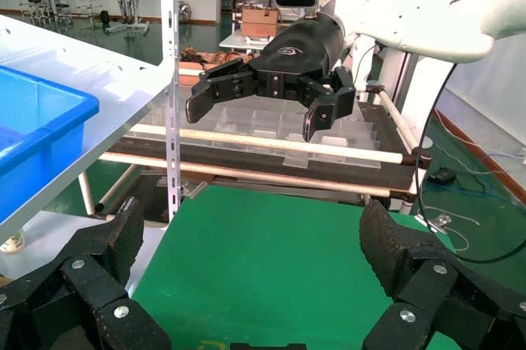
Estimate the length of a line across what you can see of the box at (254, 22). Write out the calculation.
Physical span ~ 28.7 cm
Endpoints: (241, 22), (277, 22)
Apparent span = 277 - 241 = 36 px
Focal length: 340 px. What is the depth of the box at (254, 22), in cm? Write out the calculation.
Distance from the camera = focal length * physical span / apparent span = 340 * 28.7 / 36 = 271.1 cm
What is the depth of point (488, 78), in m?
2.67
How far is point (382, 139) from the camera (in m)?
1.08
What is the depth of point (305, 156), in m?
1.00
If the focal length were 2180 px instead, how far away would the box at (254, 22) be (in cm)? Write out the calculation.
Distance from the camera = focal length * physical span / apparent span = 2180 * 28.7 / 36 = 1737.9 cm
